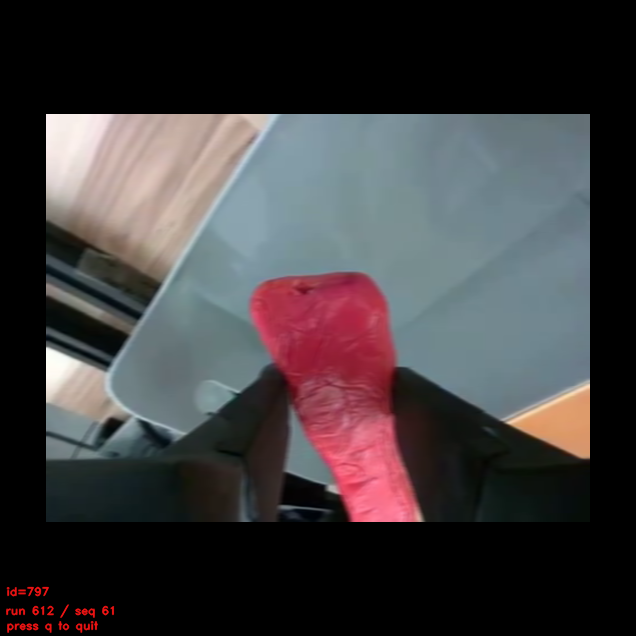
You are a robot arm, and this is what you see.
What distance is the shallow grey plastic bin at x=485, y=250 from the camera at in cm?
~19.1 cm

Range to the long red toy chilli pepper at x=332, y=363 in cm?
~9.7 cm

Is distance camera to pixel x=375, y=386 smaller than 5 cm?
No

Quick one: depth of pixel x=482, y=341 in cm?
~18.2 cm

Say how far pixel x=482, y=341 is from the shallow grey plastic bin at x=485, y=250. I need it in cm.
~4.7 cm

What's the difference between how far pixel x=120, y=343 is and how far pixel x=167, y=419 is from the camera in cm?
~6.1 cm

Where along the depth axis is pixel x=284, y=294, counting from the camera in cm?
~9.4 cm

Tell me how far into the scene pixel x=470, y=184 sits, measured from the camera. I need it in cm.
~16.8 cm

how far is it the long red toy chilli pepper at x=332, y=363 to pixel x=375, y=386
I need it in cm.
~1.3 cm

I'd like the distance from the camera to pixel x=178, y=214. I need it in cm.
~18.2 cm

